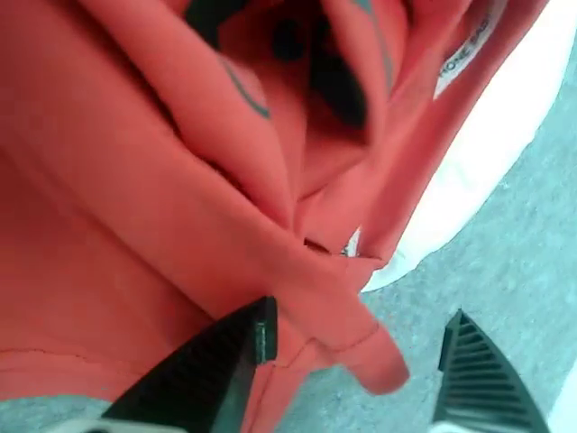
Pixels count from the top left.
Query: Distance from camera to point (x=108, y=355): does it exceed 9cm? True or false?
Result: true
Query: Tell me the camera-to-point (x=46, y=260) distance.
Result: About 12.9cm.
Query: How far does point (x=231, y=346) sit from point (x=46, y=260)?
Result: Approximately 7.0cm.
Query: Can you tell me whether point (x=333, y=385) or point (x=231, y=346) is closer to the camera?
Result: I'd say point (x=231, y=346).
